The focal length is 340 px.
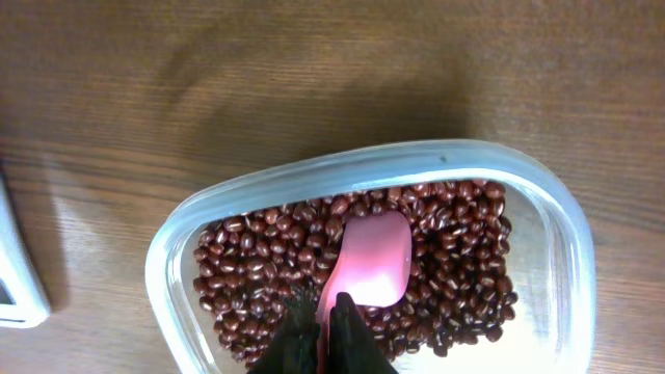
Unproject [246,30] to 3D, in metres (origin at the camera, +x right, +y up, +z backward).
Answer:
(-0.041, 0.078, -0.167)

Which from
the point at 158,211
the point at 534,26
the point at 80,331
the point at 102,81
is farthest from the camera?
the point at 80,331

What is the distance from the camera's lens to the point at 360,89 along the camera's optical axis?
0.554 ft

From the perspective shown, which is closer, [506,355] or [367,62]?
[367,62]

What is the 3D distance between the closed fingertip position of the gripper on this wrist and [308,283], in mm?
54

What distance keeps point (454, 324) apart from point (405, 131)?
3.74 inches

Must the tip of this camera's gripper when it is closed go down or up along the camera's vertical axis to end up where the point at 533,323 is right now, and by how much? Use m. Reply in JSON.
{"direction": "down", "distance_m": 0.046}

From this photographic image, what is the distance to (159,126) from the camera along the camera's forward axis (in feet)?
0.620

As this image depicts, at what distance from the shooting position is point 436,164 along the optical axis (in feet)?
0.334

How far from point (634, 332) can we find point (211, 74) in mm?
277

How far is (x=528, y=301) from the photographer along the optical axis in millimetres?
194

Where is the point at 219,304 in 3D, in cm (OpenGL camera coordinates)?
(-4.9, -5.2, -14.9)

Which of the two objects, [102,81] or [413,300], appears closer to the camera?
[413,300]

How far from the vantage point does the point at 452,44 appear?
0.515 ft

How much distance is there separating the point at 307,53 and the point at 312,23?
0.014 m

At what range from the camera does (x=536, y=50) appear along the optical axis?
15.3 cm

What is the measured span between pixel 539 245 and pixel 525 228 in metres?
0.014

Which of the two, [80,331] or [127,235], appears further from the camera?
[80,331]

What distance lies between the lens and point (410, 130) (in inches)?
6.77

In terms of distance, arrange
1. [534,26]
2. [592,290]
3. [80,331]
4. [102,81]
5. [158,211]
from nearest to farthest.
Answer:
[592,290]
[534,26]
[102,81]
[158,211]
[80,331]

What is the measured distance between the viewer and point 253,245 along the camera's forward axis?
145 mm

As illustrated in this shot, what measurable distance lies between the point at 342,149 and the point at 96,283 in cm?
19.8

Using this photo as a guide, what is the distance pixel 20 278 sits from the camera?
0.220 m

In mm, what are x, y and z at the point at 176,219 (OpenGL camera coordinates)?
(-55, -12, -121)

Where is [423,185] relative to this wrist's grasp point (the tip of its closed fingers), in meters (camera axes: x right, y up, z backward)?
(0.037, 0.035, -0.040)

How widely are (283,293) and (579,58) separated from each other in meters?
0.171

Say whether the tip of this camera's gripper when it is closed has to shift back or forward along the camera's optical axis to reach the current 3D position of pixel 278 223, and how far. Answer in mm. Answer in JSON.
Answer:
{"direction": "forward", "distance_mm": 46}
